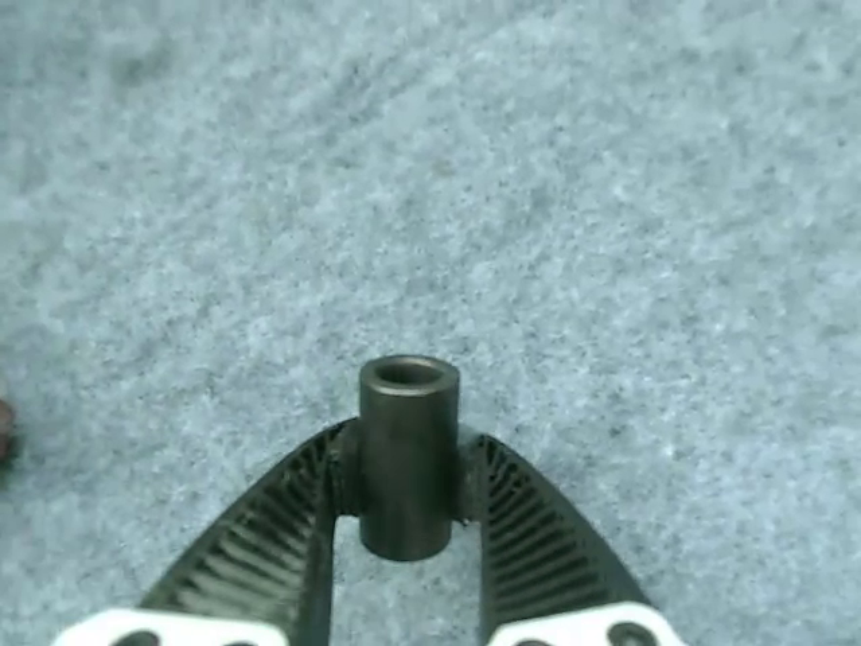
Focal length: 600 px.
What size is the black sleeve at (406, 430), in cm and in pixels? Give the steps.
Actual span ≈ 3.9 cm
Edge pixels: (405, 560), (408, 356)
Span in the image = √((408 - 405)² + (560 - 356)²) = 204 px
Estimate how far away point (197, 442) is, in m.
0.151
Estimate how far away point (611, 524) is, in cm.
14.2
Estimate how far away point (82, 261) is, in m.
0.152
